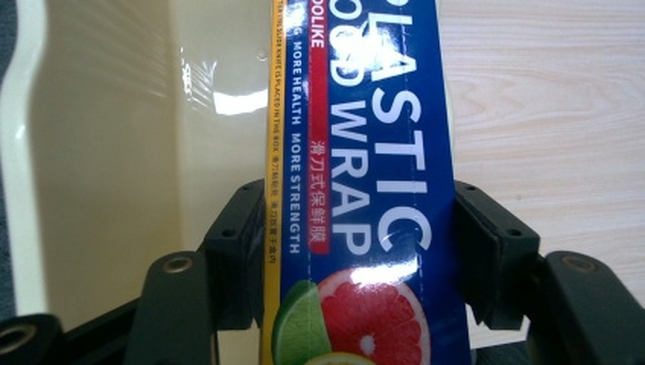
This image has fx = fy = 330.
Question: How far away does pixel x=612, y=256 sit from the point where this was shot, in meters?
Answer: About 0.345 m.

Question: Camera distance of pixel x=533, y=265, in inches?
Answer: About 2.8 in.

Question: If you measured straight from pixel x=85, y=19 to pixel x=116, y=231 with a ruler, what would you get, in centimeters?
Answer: About 10.1 cm.

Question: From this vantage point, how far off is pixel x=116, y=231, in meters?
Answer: About 0.169 m.

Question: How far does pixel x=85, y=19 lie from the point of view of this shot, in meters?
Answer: About 0.146 m.

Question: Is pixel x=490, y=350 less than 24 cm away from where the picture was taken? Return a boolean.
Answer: False

